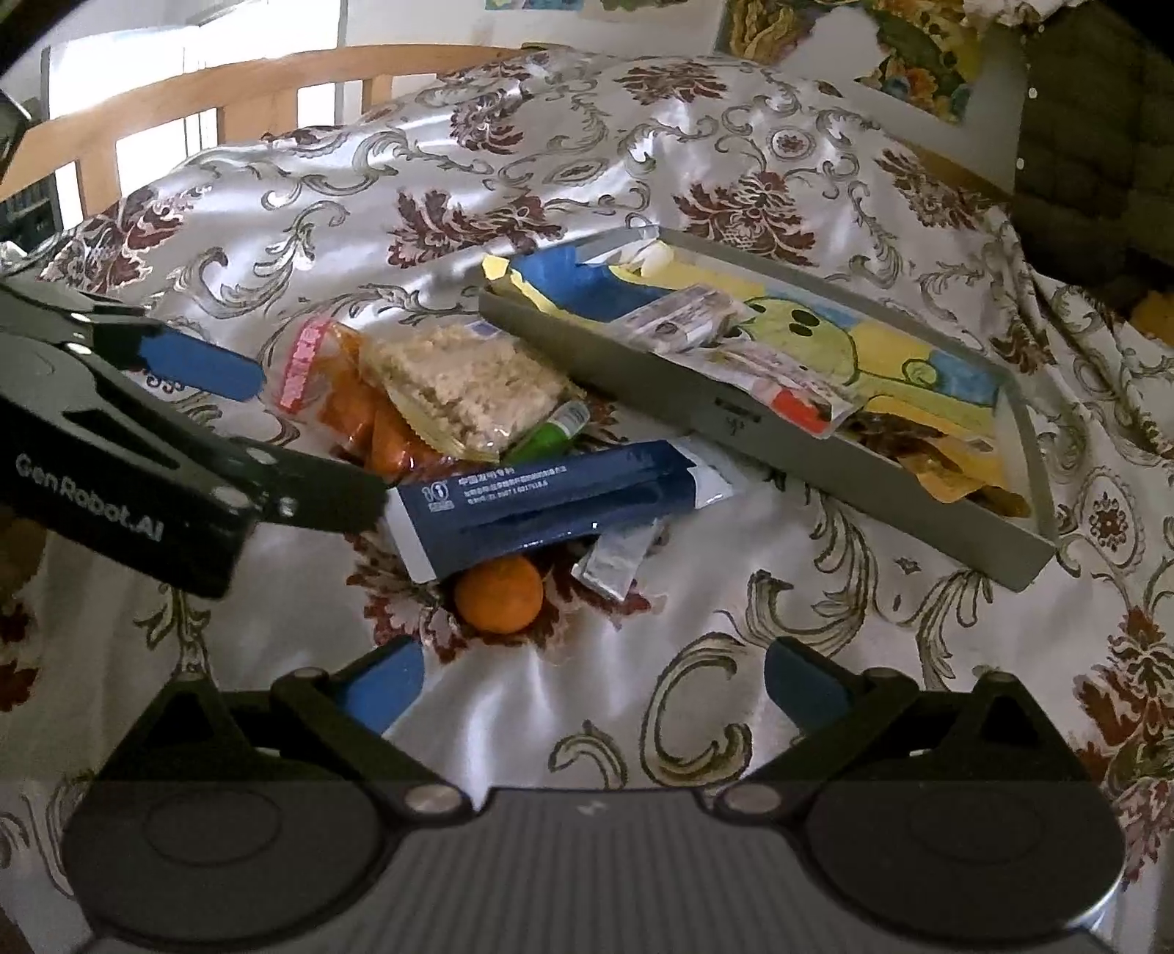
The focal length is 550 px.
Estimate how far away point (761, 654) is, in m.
0.209
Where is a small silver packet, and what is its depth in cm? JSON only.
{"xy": [613, 562], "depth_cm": 22.2}
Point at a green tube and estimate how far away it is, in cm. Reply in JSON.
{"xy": [555, 434], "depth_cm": 26.1}
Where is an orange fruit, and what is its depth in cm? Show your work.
Location: (500, 595)
Edges: (454, 607), (544, 589)
Span in the image = sqrt((544 - 454)**2 + (607 - 589)**2) = 92 px
True span ~ 3.4 cm
Distance = focal length * true span / span in the image = 550 * 3.4 / 92 = 20.3 cm
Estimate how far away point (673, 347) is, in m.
0.288
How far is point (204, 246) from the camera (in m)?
0.257
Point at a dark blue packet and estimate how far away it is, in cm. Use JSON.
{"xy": [544, 500], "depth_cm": 22.0}
